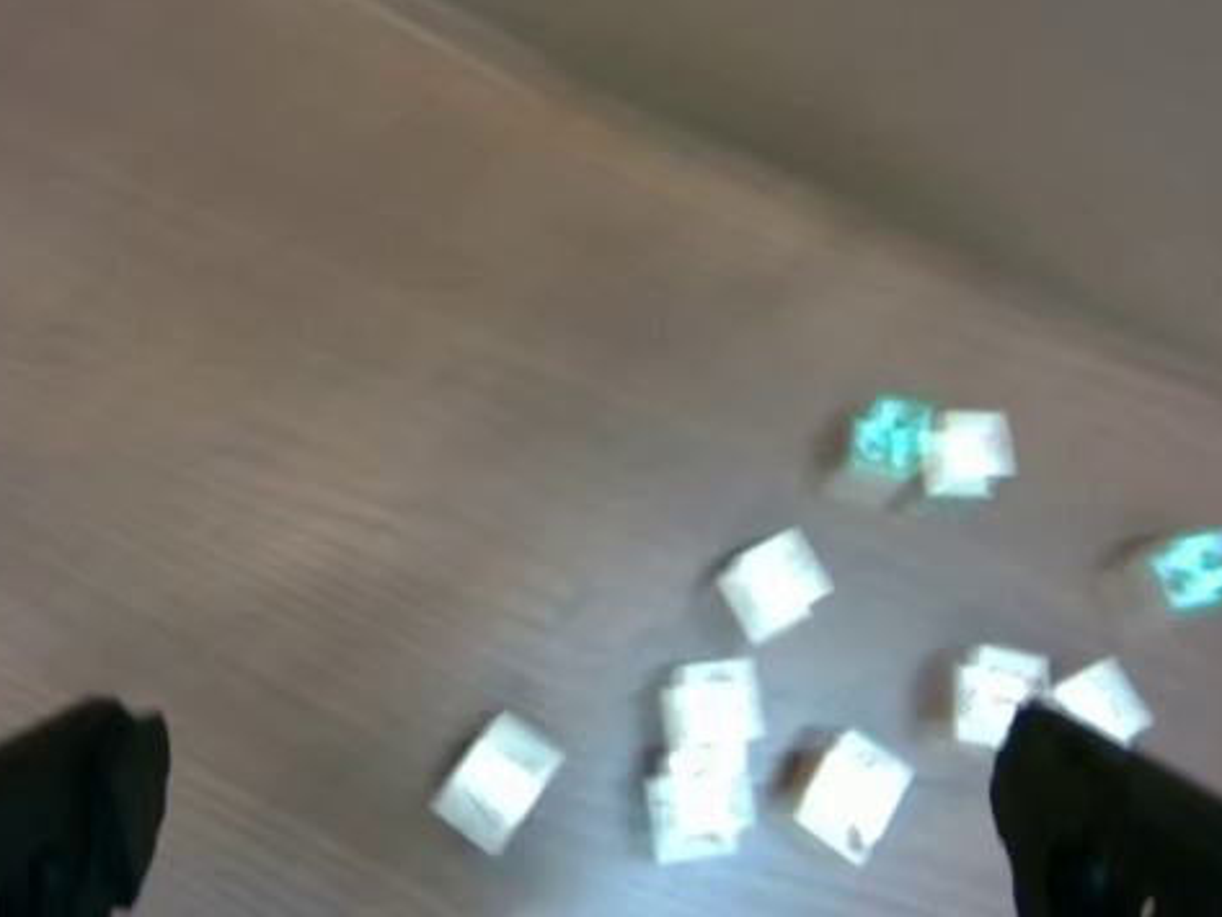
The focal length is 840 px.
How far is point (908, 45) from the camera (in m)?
0.381
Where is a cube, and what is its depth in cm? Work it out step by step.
Position in the image: (507, 765)
Endpoints: (462, 832), (534, 728)
Apparent span = sqrt((534 - 462)^2 + (832 - 728)^2) = 126 px
True span ≈ 4.7 cm
Distance from the camera = focal length * true span / apparent span = 840 * 4.7 / 126 = 31.3 cm
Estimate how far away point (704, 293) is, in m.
0.430
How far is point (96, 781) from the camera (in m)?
0.083
